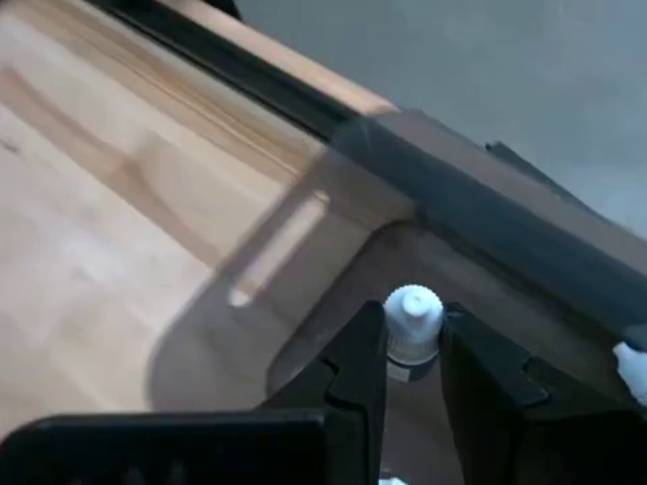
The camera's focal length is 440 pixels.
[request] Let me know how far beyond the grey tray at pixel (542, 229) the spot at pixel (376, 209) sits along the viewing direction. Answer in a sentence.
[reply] Depth difference is 1.5 in.
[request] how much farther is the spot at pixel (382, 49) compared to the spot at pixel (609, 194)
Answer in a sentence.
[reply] The spot at pixel (382, 49) is 11.7 in farther back.
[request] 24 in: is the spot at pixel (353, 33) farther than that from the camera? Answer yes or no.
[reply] Yes.
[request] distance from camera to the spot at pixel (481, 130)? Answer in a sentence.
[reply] The camera is 47.0 in from the spot at pixel (481, 130).
